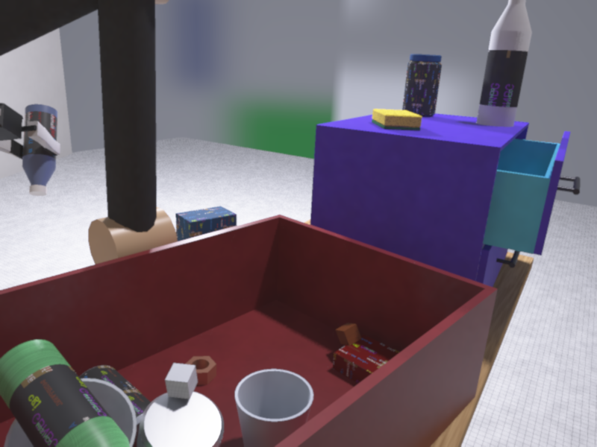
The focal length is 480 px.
### dist the box at [362, 358] to the bottle at [33, 151], in mm? No need to be exact. Answer in JSON.
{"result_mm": 711}

### Find the depth of the jar at [422, 84]. [mm] No need to be exact. Answer in JSON.
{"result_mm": 1071}

### Looking at this photo, what's the depth of the nut at [204, 369], in mm? No need to be exact. Answer in JSON.
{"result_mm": 665}

### Depth estimate for the bottle at [33, 151], please. [mm] No need to be exact. Answer in JSON.
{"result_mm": 900}

### Out of the box at [362, 358] and pixel [398, 120], which one is the farther away? Answer in JSON.
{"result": "pixel [398, 120]"}

### Which sits further from the lens, pixel [492, 376] or pixel [522, 299]? Answer in JSON.
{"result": "pixel [522, 299]"}

